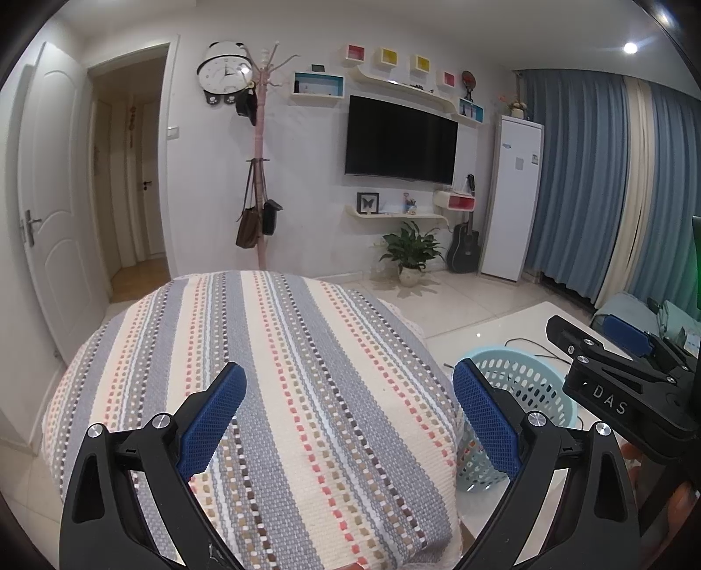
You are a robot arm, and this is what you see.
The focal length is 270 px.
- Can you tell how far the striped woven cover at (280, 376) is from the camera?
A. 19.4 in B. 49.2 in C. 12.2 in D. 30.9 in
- C
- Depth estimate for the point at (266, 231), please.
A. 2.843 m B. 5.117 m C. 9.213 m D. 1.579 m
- D
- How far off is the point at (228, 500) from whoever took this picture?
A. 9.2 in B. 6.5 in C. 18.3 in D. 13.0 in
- B
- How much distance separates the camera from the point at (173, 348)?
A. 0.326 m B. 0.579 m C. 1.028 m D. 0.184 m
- A
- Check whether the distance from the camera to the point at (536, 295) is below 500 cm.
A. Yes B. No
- A
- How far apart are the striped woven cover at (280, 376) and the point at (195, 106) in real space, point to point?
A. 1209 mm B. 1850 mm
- B
